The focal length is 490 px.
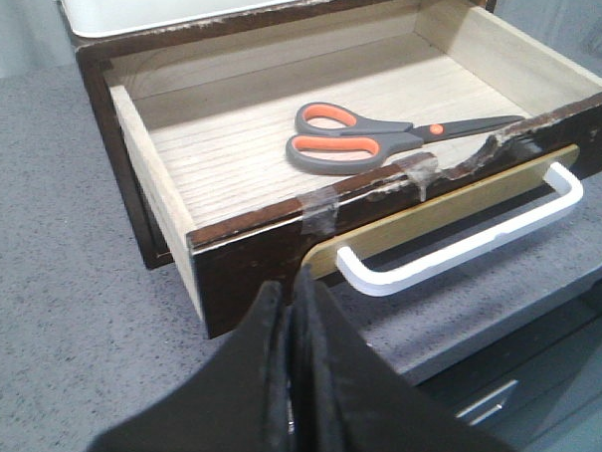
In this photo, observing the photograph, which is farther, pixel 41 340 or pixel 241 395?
pixel 41 340

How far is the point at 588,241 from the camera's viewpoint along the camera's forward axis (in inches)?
17.92

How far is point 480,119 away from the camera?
0.382 meters

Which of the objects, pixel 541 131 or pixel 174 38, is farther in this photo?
pixel 174 38

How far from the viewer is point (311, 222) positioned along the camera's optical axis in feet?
0.779

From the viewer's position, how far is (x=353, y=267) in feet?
0.833

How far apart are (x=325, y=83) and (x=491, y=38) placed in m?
0.146

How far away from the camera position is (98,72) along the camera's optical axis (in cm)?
30.4

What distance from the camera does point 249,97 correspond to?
1.315ft

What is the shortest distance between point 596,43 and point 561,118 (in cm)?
56.2

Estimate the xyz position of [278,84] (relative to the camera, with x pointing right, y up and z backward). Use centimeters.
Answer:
(-2.0, 12.2, -41.4)

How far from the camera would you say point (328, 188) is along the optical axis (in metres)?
0.242

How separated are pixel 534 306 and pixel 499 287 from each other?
1.21 inches

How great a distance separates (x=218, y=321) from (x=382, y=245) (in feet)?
0.324

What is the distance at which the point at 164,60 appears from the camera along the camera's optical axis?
1.219ft

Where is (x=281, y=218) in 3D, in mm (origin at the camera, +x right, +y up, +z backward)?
(-9, 4, -229)

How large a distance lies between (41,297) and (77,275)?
3.2 centimetres

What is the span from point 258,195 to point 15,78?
544mm

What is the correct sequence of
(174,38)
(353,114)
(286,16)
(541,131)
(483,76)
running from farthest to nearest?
(483,76) > (353,114) > (286,16) > (174,38) > (541,131)

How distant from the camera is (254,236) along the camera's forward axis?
22.7 centimetres

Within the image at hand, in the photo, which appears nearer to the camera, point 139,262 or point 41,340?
point 41,340

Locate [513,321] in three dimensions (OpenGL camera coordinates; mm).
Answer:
(174, -77, -407)

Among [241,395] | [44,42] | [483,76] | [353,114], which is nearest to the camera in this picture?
[241,395]
